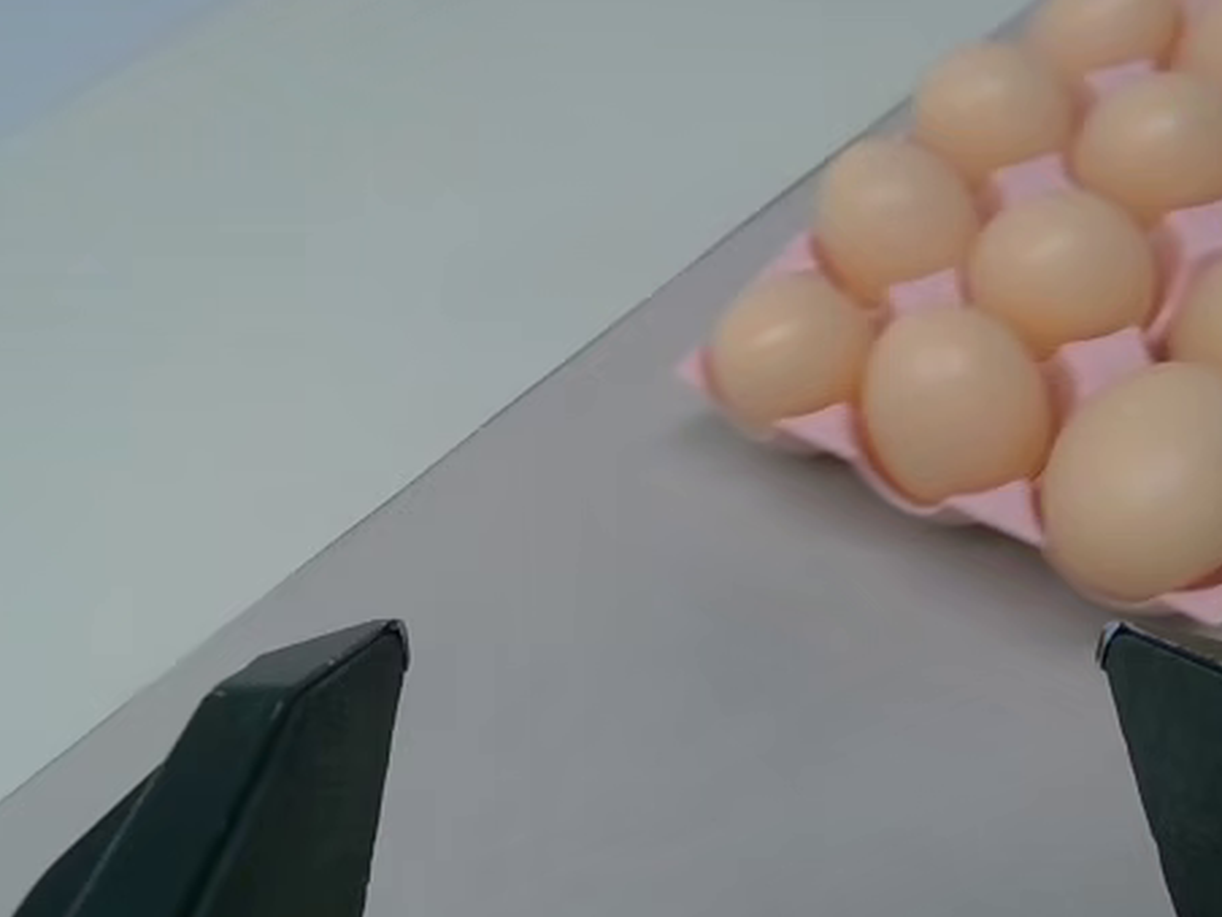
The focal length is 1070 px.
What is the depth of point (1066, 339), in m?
0.233
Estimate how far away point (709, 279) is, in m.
0.327
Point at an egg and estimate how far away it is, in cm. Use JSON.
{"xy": [1158, 466], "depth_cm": 20.0}
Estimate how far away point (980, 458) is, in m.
0.224
